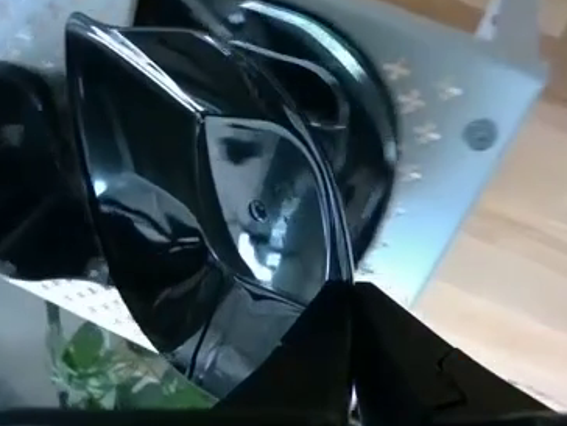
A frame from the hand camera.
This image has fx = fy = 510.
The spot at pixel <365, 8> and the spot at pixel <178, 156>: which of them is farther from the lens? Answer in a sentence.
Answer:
The spot at pixel <365, 8> is more distant.
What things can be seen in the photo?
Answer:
There are shiny black dish-like objects, a pale panel with a pattern of small crosses, a wooden surface, something green and leafy, and dark gripper parts.
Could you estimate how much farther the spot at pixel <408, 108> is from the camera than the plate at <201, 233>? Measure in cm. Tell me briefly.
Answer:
3.7 cm.
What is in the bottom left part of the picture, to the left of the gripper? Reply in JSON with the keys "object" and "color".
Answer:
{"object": "leafy plant or a picture of leaves", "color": "green"}
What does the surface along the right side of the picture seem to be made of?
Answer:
It seems to be made of light brown wood.
